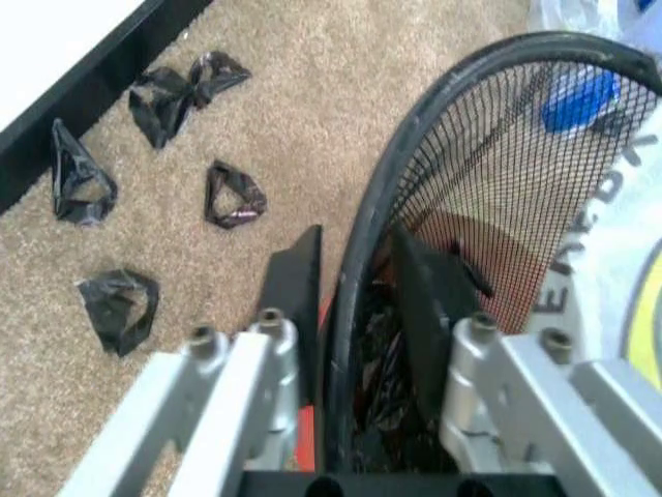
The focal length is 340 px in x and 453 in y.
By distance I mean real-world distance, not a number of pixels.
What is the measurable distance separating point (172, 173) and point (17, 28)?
13.9 centimetres

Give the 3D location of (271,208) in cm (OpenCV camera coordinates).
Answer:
(-6.5, -3.5, 37.2)

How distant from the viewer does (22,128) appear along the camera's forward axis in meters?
0.285

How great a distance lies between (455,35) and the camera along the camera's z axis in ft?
1.600

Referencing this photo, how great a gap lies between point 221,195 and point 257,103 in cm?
9.6

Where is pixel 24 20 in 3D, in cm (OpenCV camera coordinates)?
(-22.9, -12.9, 24.9)

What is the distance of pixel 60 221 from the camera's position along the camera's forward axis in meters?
0.316

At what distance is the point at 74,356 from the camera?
11.67 inches

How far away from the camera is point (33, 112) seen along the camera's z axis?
28.6 cm

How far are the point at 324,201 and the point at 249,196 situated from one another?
3.31 inches

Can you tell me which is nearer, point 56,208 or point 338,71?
point 56,208

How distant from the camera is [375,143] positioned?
16.56 inches

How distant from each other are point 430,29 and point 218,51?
0.296 m

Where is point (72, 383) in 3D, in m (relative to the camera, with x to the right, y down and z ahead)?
(-0.226, 0.088, 0.292)

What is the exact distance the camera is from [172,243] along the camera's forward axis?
0.338m

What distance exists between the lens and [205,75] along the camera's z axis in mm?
384

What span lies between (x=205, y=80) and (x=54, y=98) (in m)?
0.142

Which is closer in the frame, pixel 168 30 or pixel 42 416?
pixel 42 416

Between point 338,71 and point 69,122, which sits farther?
point 338,71

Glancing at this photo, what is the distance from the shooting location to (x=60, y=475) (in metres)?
0.275

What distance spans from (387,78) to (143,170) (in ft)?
1.011
